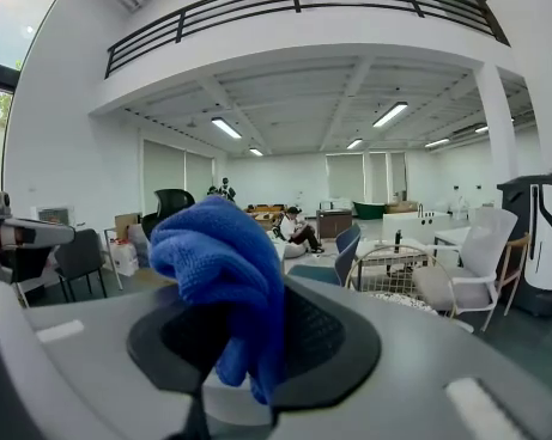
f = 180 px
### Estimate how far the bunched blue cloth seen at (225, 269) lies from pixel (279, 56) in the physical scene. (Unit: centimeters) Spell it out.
one hundred ninety-six centimetres

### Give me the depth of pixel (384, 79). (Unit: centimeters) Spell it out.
one hundred ninety-four centimetres

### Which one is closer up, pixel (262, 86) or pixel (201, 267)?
pixel (201, 267)

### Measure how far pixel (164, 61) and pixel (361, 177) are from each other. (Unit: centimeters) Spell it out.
five hundred fifty-seven centimetres

